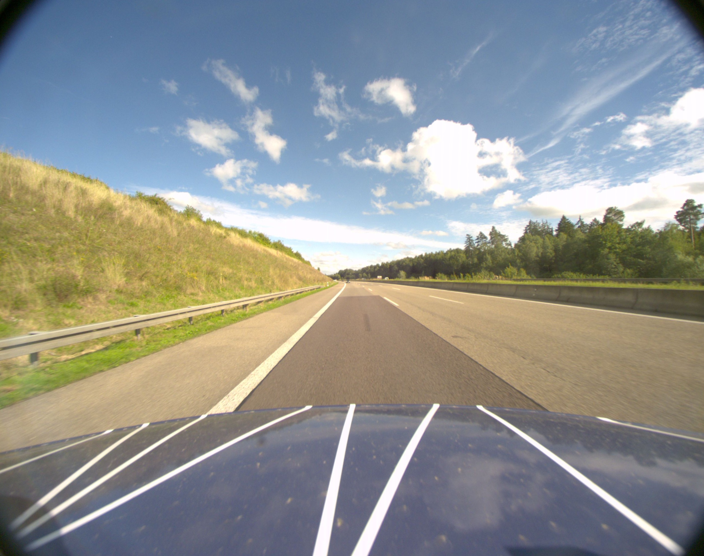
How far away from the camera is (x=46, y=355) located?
4.14 meters

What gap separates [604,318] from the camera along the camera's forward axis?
27.7 ft

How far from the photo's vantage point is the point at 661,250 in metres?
49.2

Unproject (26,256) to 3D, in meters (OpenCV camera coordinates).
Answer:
(-10.79, -0.80, 8.17)

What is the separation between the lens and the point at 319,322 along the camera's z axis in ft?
31.8

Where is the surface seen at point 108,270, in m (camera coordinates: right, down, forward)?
(-9.20, -0.39, 9.30)

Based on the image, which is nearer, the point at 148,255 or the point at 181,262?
the point at 148,255

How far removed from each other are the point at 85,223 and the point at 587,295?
995 inches

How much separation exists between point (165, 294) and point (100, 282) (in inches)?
90.5

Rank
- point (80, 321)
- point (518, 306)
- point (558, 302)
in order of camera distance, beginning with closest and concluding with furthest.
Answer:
point (80, 321), point (518, 306), point (558, 302)

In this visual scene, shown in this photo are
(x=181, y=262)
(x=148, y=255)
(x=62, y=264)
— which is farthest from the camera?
(x=181, y=262)

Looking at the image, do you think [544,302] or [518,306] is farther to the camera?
[544,302]

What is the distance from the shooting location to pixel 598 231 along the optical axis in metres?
58.6

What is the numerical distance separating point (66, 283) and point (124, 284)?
2489mm

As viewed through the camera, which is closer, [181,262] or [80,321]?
[80,321]

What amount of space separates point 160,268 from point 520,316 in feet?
57.7

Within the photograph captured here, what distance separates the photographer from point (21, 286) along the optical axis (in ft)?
22.2

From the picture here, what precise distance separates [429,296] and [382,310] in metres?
8.85

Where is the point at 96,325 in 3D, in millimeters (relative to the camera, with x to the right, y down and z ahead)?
(-7788, 1348, 7492)

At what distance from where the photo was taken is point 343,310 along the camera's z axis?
1272 cm

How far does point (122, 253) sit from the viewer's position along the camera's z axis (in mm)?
12283

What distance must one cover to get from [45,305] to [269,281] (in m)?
20.0

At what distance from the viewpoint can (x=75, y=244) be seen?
1060 cm
